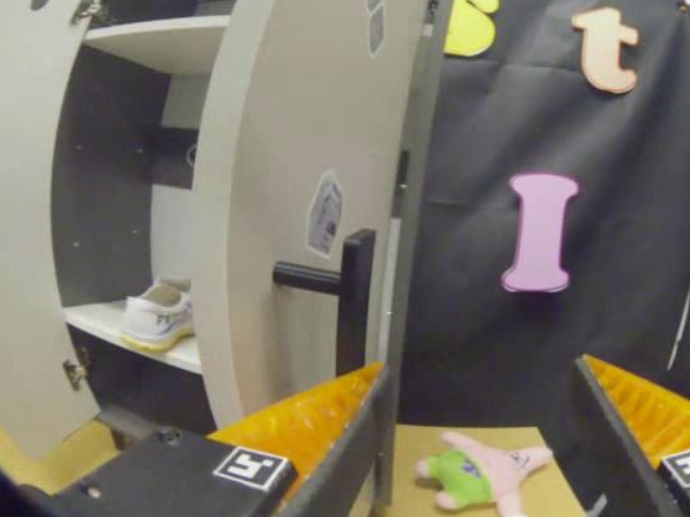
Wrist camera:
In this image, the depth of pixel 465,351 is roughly 0.916 meters.
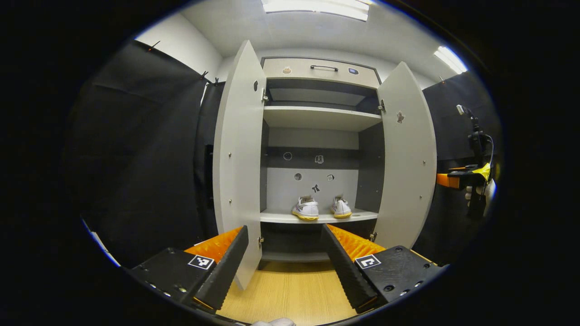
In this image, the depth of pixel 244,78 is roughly 0.263 meters.
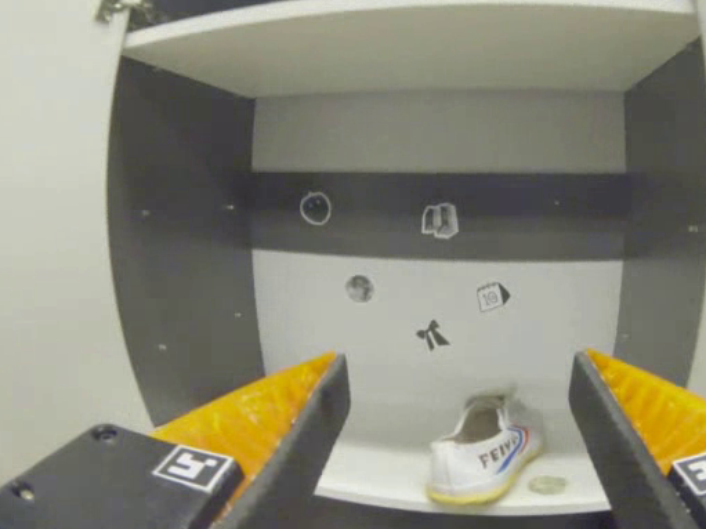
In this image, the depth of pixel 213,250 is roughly 0.517 meters.
